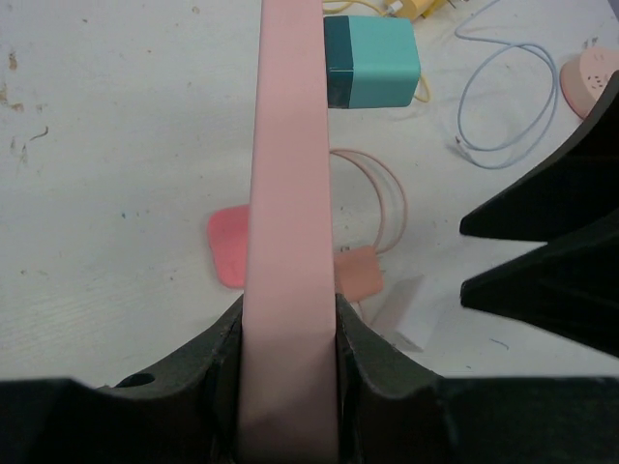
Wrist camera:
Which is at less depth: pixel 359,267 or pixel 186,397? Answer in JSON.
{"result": "pixel 186,397"}
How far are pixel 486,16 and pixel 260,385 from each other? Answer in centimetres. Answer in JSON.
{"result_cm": 55.9}
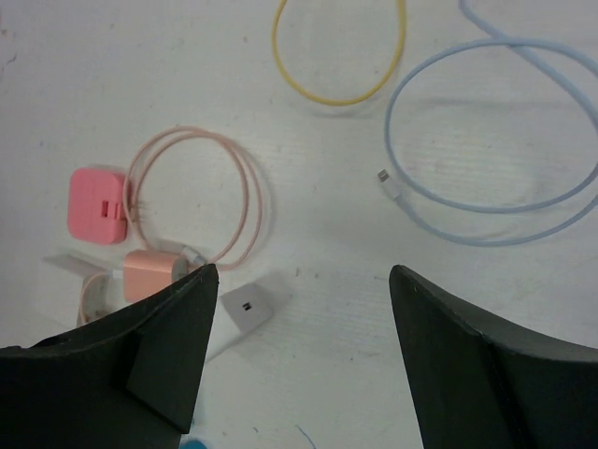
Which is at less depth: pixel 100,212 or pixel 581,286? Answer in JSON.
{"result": "pixel 581,286"}
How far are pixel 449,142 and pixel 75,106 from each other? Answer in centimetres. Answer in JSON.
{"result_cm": 33.1}
